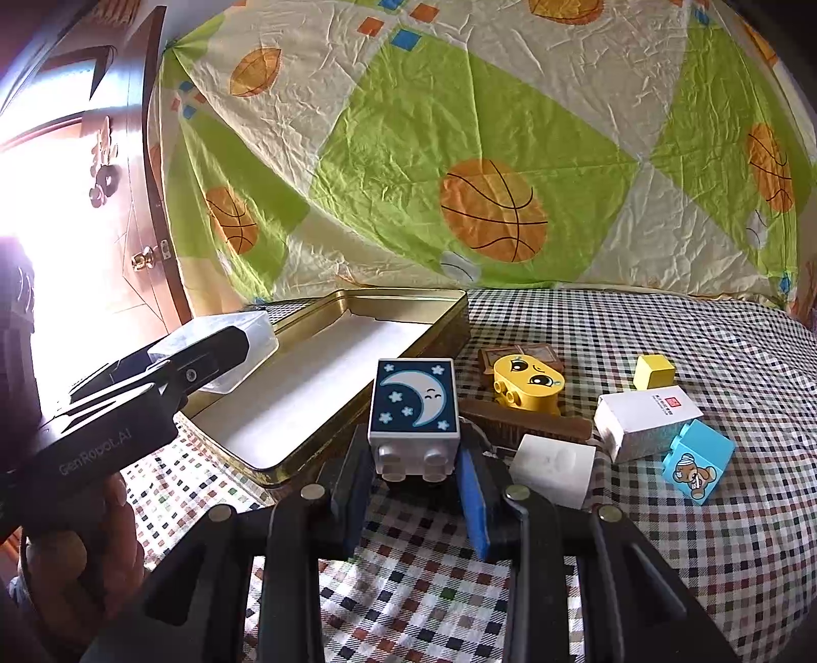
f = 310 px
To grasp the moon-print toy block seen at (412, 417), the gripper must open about 31 millimeters.
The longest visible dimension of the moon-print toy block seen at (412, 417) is 45 millimeters.
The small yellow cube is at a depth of 194 millimeters.
